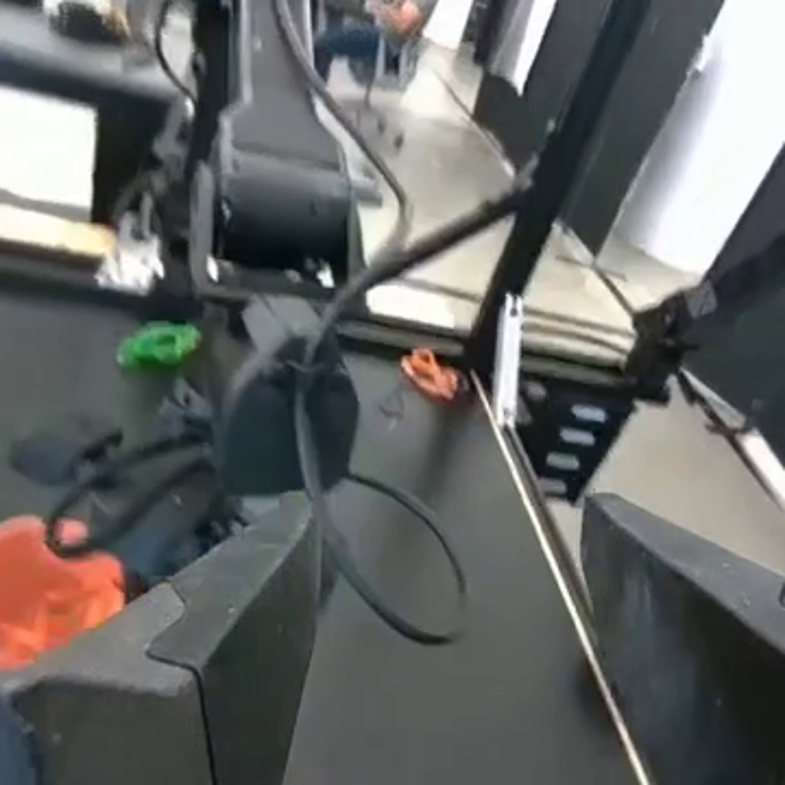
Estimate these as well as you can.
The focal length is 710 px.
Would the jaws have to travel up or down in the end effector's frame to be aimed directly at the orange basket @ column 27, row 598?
Down
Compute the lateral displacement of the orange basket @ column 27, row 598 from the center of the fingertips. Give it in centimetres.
Left: 23.1 cm
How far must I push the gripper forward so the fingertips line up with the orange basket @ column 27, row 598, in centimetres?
26.1 cm
